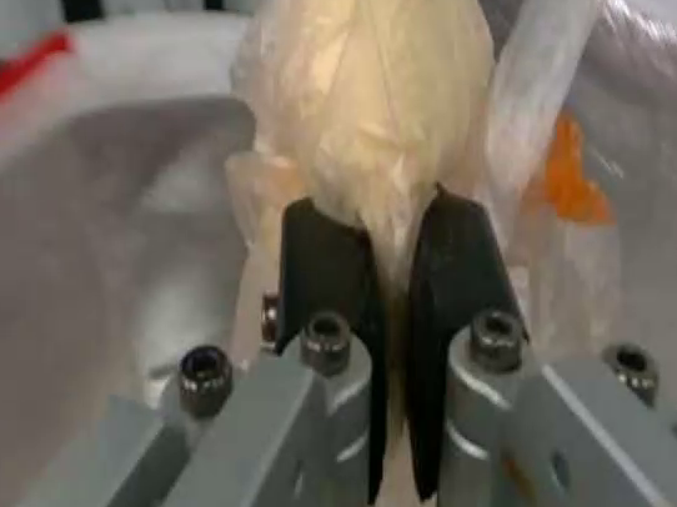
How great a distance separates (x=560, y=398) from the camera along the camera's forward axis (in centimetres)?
8.1

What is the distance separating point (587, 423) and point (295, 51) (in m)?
0.077

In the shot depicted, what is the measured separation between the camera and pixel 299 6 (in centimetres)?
12.5

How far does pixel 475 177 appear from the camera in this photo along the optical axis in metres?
0.136

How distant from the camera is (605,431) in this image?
7.6 centimetres

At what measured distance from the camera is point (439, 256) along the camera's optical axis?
0.112 meters

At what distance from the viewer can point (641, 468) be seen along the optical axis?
0.233 ft

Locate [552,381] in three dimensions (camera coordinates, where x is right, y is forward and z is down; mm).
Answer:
(28, 82, 12)

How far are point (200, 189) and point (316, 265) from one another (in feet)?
0.535

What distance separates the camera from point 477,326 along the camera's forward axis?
97 mm

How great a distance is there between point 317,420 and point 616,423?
3.8cm

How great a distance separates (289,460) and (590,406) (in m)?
0.038

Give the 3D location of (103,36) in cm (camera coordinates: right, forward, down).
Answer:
(-10.0, 24.9, -6.9)

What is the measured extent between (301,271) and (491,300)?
0.109 ft

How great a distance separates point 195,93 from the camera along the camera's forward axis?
0.262 meters

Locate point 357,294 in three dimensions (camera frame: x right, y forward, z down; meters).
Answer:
(0.003, 0.107, 0.005)

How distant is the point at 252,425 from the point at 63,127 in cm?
20.1

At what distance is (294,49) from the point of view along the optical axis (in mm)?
124
